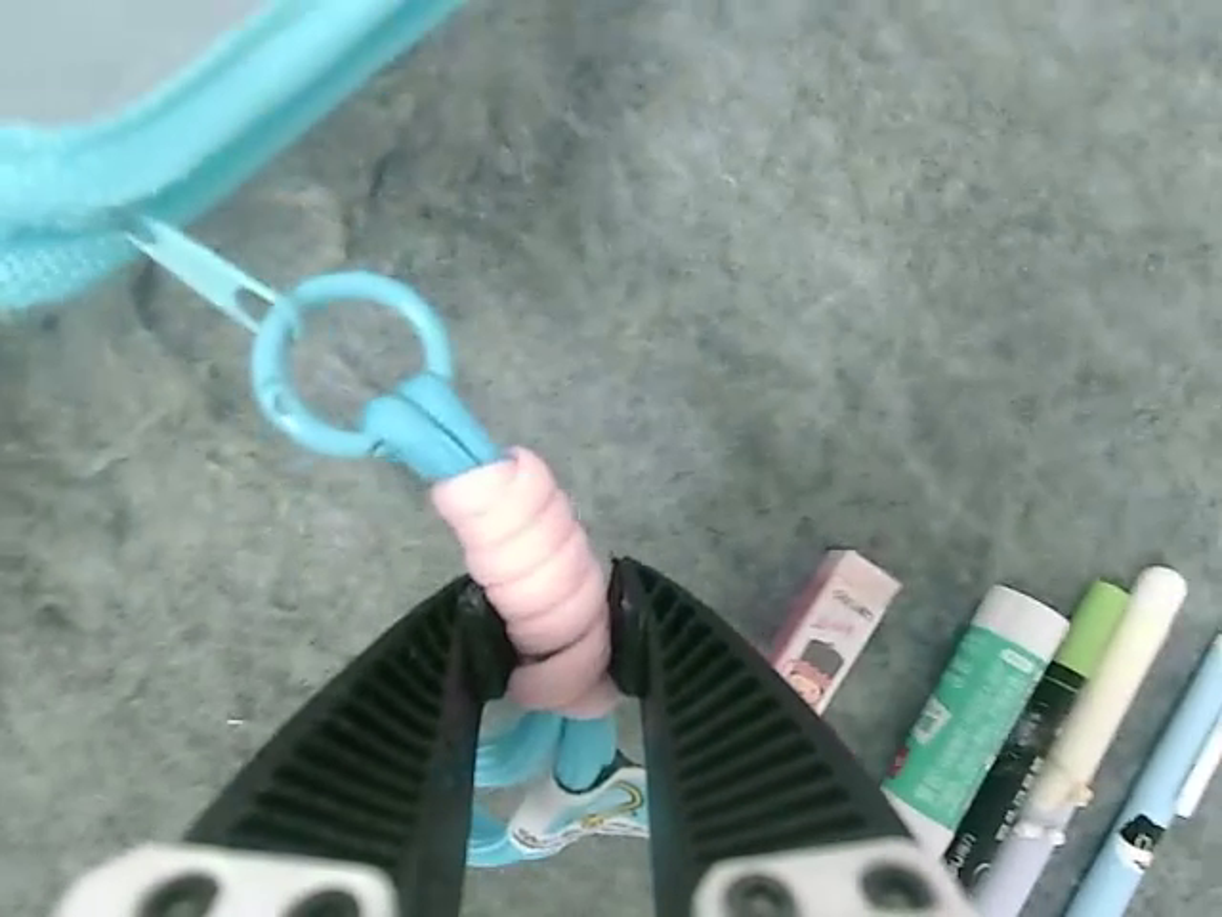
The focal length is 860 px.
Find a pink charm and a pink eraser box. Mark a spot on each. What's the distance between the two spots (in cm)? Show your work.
Pink charm: pixel (526, 545), depth ≈ 11.9 cm
Pink eraser box: pixel (831, 621), depth ≈ 20.9 cm
Gap across the image ≈ 6.9 cm
Depth gap = 20.9 - 11.9 = 9.0 cm
Straight-line distance = sqrt(gap across the image^2 + depth gap^2) = sqrt(6.9^2 + 9.0^2) = 11.3 cm
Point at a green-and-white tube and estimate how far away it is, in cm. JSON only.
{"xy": [965, 717], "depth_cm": 21.3}
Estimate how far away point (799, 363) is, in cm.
22.3
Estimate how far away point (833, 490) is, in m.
0.225
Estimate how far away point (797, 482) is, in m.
0.223
